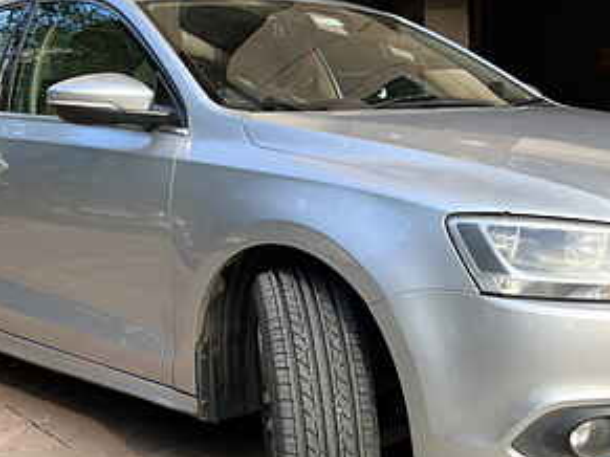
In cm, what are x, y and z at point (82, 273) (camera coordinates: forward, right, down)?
(331, -68, 14)

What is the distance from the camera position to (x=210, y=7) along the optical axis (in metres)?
3.48

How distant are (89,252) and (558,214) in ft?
5.15

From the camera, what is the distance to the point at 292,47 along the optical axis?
337cm

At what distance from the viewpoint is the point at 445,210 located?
91.9 inches

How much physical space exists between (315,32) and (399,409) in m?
1.36

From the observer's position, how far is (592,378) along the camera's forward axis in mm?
2202

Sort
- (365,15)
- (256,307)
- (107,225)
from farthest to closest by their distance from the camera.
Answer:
(365,15), (107,225), (256,307)

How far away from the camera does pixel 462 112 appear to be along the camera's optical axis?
321cm

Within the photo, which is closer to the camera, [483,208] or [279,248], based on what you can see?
[483,208]

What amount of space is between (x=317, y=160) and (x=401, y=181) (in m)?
0.28

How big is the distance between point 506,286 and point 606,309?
8.5 inches

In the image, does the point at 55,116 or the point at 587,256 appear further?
the point at 55,116

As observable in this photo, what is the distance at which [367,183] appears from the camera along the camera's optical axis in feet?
8.20

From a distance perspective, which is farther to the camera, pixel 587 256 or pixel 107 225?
pixel 107 225

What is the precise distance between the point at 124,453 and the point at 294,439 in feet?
3.70

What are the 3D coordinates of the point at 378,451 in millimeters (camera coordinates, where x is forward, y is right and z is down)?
(2582, 180, 545)

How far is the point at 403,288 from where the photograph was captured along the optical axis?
2.35 meters

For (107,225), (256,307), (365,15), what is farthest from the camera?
(365,15)

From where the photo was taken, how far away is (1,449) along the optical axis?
11.8ft

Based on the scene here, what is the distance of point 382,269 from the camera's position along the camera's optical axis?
2.39 meters

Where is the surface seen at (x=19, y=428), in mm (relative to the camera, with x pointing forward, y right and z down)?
(3811, -1007, 709)

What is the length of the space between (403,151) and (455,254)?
0.37 metres
